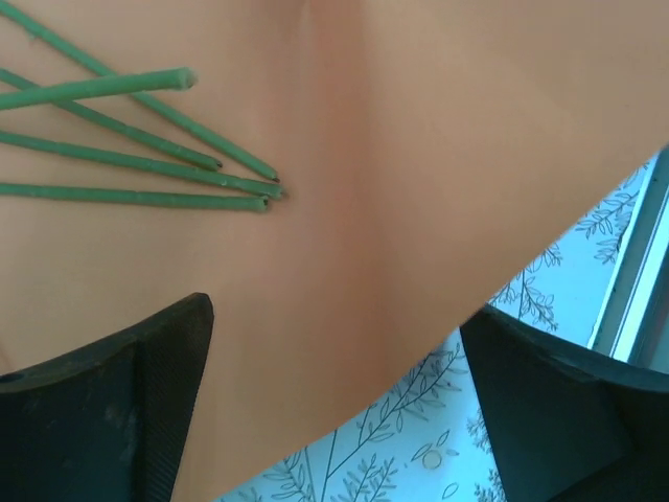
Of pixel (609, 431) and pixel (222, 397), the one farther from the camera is pixel (222, 397).
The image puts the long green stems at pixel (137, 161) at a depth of 16.2 centimeters.
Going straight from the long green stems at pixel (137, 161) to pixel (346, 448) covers 14.1 centimeters.
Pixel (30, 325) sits 16.5 centimeters from the camera.
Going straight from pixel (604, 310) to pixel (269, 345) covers 13.6 centimeters.
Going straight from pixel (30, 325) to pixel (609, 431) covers 19.5 centimeters.
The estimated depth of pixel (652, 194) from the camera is 16.5 centimeters.
